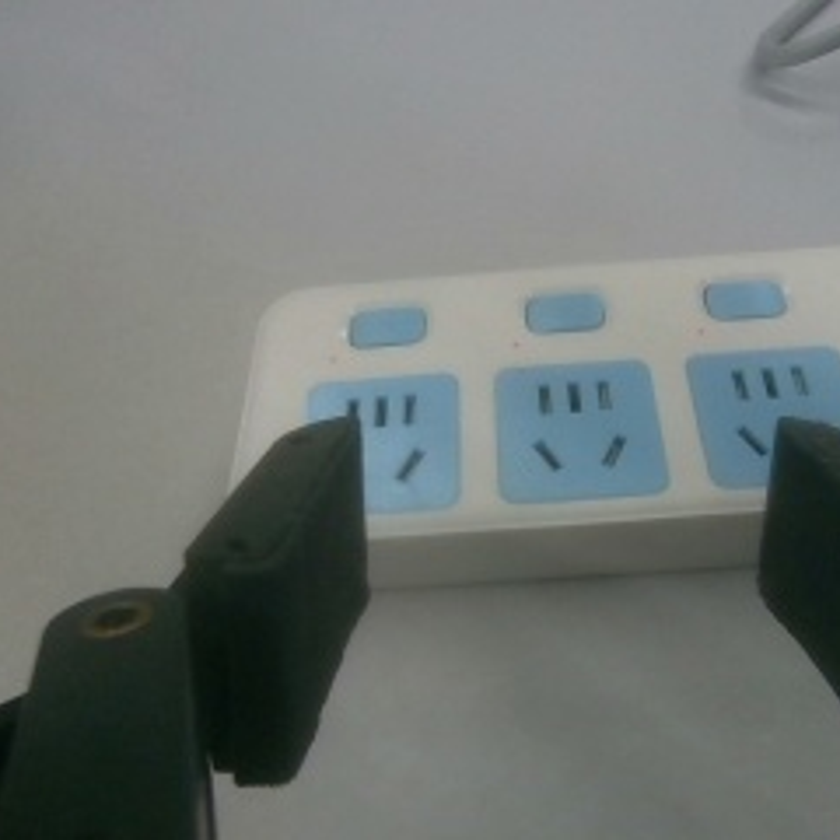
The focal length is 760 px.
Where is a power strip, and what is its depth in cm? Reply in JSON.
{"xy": [568, 393], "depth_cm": 16.6}
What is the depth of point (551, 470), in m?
0.156
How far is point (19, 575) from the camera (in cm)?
18.4
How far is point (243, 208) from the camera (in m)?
0.253
